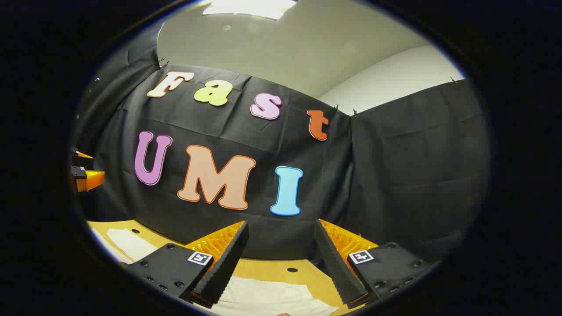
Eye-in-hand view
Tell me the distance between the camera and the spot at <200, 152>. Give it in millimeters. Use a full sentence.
The image puts the spot at <200, 152> at a depth of 623 millimeters.
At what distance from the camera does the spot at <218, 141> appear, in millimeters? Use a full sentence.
The distance from the camera to the spot at <218, 141> is 671 millimeters.
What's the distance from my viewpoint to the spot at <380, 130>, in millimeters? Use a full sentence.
Relative to the camera, the spot at <380, 130> sits at a depth of 945 millimeters.
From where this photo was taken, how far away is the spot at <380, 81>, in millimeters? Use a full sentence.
In camera coordinates, the spot at <380, 81> has a depth of 1400 millimeters.
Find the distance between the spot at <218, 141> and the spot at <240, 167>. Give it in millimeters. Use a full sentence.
The Euclidean distance from the spot at <218, 141> to the spot at <240, 167> measures 193 millimeters.
